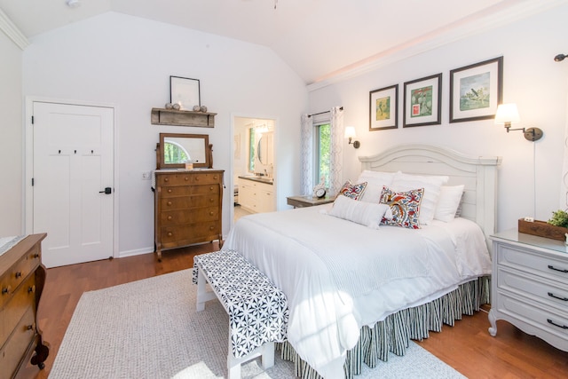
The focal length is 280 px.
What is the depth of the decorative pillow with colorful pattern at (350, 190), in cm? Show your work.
Endpoints: (338, 194), (367, 182)
Real size ≈ 34.8 cm
Size in pixels = √((367 - 338)² + (194 - 182)²) = 31 px
Depth = focal length · real size / size in pixels = 280 · 34.8 / 31 = 314.3 cm
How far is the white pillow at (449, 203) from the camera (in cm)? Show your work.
Endpoints: (453, 185), (443, 221)
Real size ≈ 36.1 cm
Size in pixels = √((453 - 443)² + (221 - 185)²) = 37 px
Depth = focal length · real size / size in pixels = 280 · 36.1 / 37 = 273.2 cm
